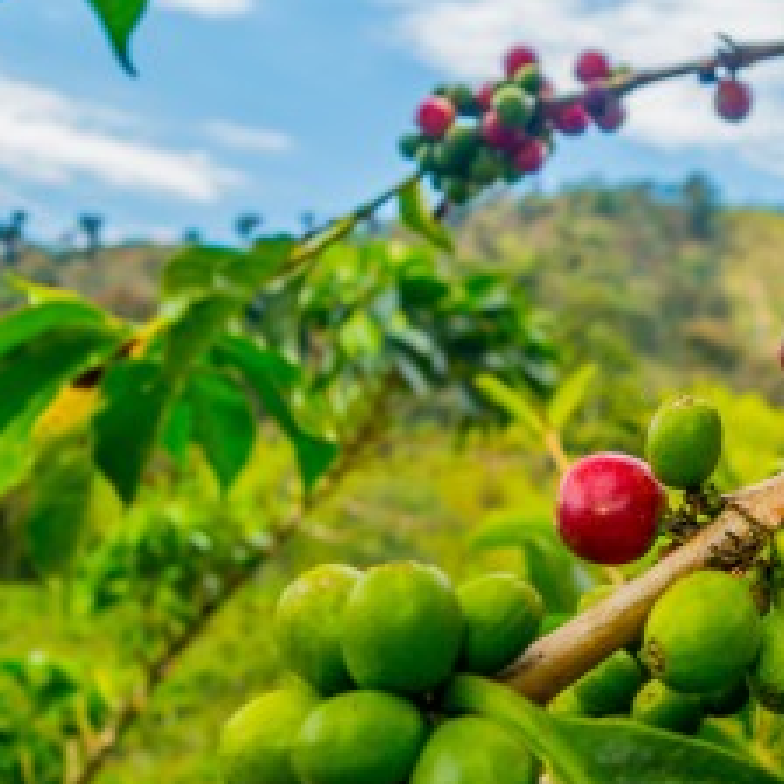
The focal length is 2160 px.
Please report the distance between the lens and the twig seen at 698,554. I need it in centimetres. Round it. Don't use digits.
twenty-five centimetres

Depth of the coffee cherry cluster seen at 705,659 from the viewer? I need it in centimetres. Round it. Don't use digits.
twenty-four centimetres

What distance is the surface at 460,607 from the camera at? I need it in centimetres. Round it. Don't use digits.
twenty-four centimetres

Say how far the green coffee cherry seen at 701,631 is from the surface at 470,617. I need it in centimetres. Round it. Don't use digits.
three centimetres

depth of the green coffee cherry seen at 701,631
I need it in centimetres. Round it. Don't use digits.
twenty-four centimetres

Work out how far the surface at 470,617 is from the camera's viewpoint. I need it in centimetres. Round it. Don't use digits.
twenty-four centimetres

